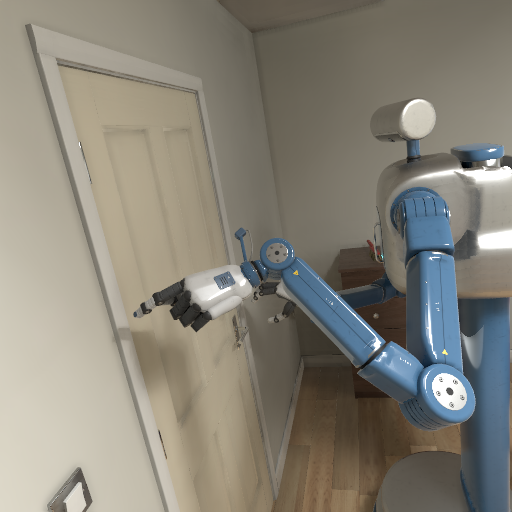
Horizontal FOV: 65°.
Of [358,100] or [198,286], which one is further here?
[358,100]

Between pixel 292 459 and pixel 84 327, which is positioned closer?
pixel 84 327

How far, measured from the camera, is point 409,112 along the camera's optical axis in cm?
112.3

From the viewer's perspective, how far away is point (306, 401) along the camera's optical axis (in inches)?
110.52

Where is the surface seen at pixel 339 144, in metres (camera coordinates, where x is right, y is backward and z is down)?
(0.556, -2.674, -0.742)

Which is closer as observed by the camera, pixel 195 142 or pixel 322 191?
pixel 195 142

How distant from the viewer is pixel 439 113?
2.488 m

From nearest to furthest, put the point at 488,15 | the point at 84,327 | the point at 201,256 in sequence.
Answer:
the point at 84,327 → the point at 201,256 → the point at 488,15

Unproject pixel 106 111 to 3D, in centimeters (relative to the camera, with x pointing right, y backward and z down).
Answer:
(-36.4, -97.7, -35.1)

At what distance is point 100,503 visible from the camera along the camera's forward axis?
0.825 meters

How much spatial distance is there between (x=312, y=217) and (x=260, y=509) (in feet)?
5.912

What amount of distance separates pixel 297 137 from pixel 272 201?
1.527ft

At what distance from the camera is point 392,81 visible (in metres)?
2.494

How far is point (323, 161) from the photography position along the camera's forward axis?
272.9cm

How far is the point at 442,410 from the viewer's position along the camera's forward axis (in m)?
0.745

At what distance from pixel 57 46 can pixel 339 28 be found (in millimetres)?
2135

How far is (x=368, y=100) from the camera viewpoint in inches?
100.62

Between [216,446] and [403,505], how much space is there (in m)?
0.807

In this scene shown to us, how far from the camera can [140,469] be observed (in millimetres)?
970

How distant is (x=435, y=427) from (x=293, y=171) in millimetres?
2214

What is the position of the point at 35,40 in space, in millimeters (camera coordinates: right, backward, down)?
(-413, -753, -404)

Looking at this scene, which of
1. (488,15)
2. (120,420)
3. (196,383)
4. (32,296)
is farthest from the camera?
(488,15)

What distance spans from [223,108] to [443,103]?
4.778 ft
